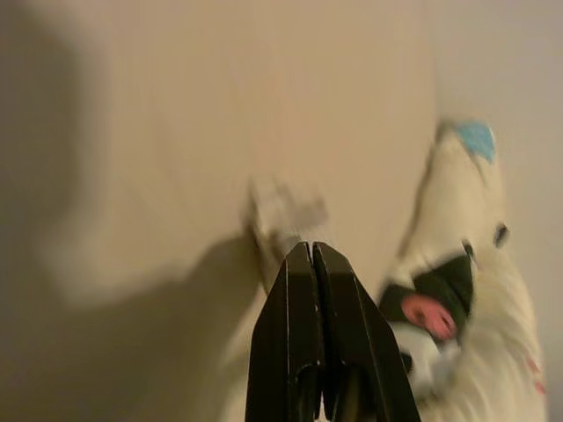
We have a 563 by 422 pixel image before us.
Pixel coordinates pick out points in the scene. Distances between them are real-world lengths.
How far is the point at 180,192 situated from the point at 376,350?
59mm

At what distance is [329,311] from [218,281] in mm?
44

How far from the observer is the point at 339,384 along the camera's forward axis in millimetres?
67

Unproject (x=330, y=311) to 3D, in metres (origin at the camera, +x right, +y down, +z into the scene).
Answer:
(0.010, 0.021, 0.075)

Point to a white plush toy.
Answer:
(457, 333)

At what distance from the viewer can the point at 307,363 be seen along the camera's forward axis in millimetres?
66

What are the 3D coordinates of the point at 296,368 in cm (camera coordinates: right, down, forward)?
(0.3, 2.9, 6.6)

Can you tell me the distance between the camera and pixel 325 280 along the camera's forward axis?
83 mm

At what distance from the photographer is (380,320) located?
0.246 ft

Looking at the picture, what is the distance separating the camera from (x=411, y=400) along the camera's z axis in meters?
0.061

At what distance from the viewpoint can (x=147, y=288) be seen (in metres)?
0.086

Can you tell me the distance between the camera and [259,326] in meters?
0.074

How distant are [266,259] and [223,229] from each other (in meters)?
0.018

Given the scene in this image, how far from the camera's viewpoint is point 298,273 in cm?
8.5
